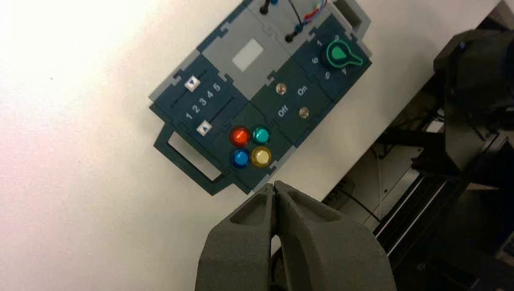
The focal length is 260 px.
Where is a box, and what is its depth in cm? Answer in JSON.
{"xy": [260, 103], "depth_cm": 41.2}
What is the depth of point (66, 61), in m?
0.425
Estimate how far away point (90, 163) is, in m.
0.446
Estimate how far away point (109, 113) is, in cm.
44.5
